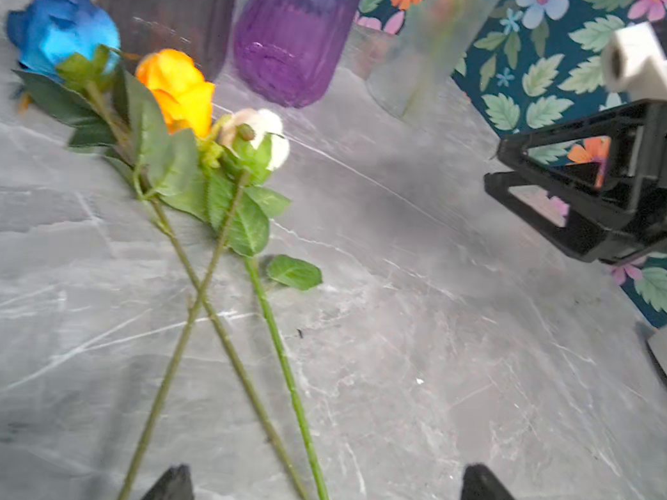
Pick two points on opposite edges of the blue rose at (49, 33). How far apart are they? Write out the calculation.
Actual size ≈ 5.4 cm
Opposite edges: (18, 48), (102, 9)
Apparent size = √((102 − 18)² + (48 − 9)²) = 93 px
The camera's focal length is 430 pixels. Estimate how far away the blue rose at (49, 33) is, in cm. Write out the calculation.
Distance from the camera = focal length × actual size / apparent size = 430 × 5.4 / 93 = 25.0 cm
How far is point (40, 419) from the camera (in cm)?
19.1
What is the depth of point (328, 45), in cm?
40.3
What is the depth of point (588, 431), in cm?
38.4
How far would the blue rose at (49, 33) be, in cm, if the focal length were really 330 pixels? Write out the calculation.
Distance from the camera = focal length × actual size / apparent size = 330 × 5.4 / 93 = 19.2 cm
